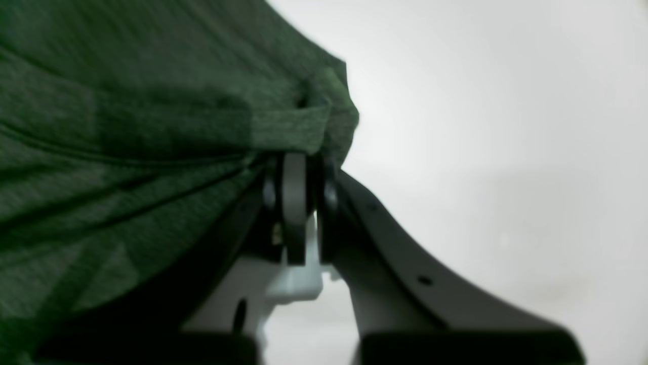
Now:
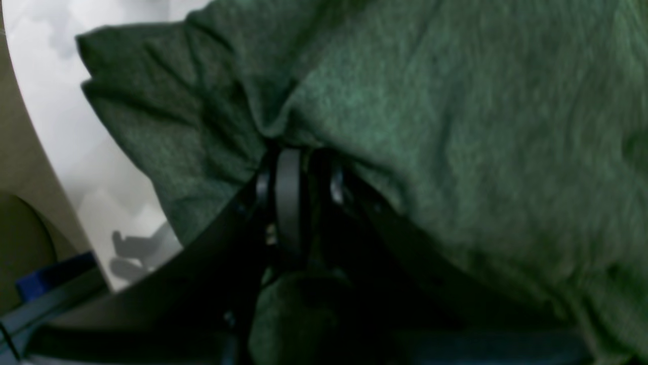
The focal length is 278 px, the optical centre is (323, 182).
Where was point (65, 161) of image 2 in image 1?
out of view
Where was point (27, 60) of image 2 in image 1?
out of view
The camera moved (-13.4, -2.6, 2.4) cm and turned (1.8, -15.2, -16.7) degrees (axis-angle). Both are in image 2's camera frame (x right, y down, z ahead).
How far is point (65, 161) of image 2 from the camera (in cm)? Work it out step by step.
Same point in image 1: out of view, so can't triangulate
Depth ≈ 13.8 cm
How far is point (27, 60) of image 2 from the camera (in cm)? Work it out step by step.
Same point in image 1: out of view, so can't triangulate
Depth ≈ 13.1 cm
